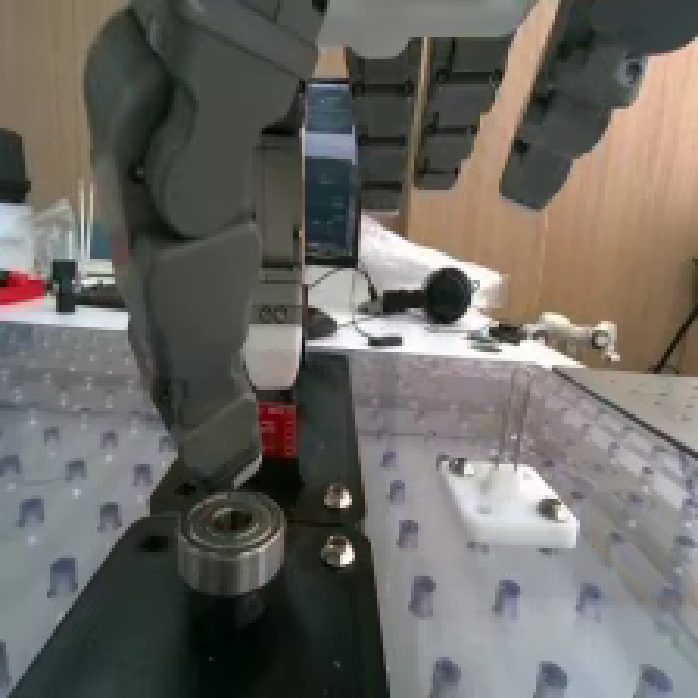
If this image were split down the middle into two tiles, which tile would lack the round metal bearing, left or right?

Right.

Which side of the frame, left or right, holds the round metal bearing?

Left.

